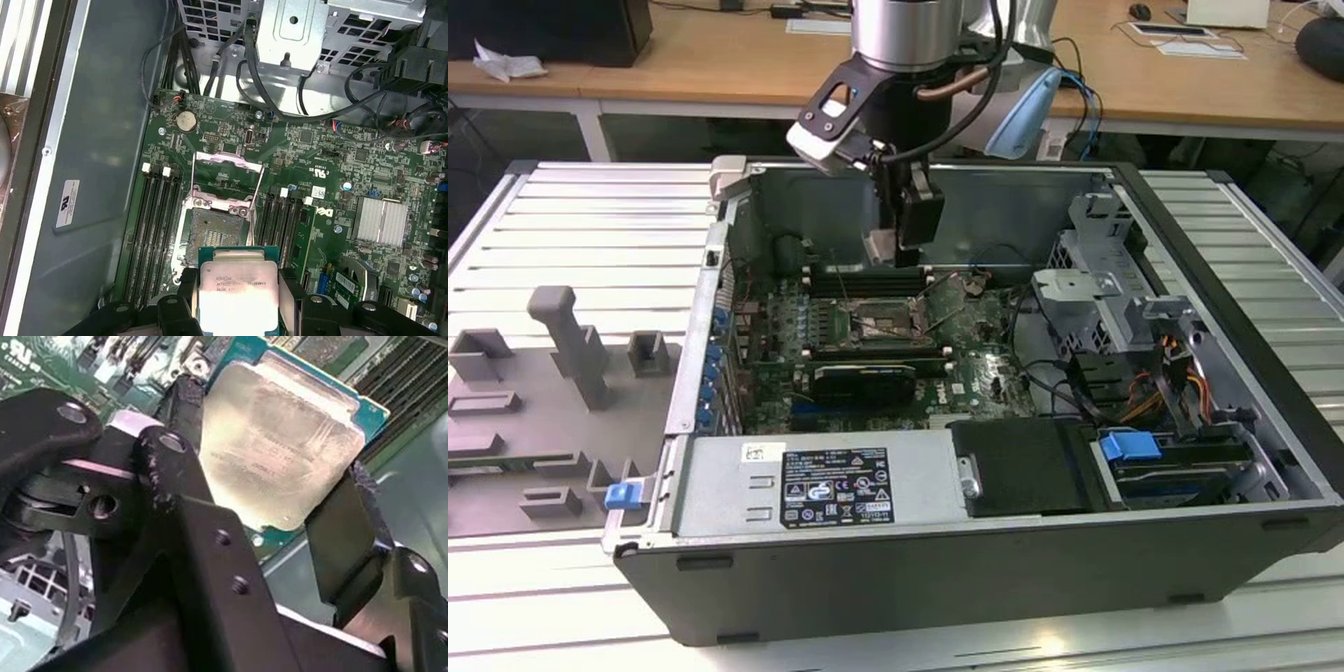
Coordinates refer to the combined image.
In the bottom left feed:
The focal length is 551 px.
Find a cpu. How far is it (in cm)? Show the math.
Position in the image: (281, 437)
Opposite edges: (203, 400), (339, 480)
Size in the image = √((339 − 203)² + (480 − 400)²) = 158 px
Physical size ≈ 4.3 cm
Depth = focal length × physical size / size in the image = 551 × 4.3 / 158 = 15.0 cm
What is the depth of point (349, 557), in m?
0.132
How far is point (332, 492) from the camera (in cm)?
15.1
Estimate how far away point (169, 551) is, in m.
0.086
